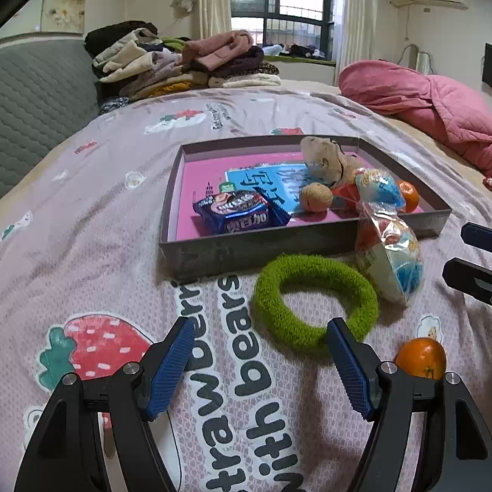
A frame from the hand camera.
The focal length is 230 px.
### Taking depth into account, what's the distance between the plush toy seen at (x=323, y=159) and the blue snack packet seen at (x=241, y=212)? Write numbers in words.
Twelve centimetres

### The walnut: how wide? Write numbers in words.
Three centimetres

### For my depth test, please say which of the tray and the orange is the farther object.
The orange

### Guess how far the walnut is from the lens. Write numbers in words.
Twenty-one centimetres

